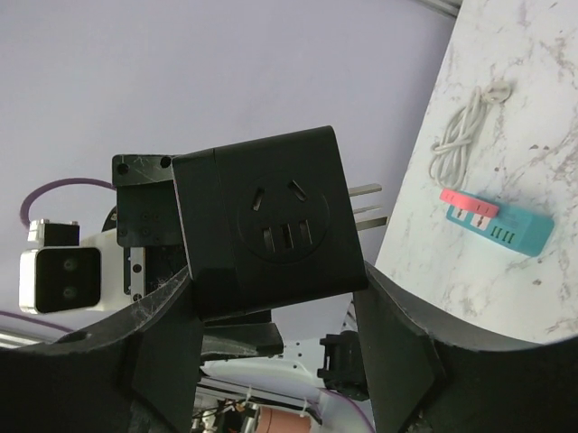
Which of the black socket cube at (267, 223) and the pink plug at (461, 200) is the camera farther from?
The pink plug lies farther out.
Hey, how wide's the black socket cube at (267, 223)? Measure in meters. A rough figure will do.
I'd put it at 0.06 meters.
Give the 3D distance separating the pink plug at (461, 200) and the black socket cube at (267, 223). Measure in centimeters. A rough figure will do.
Around 39 centimeters, point to point.
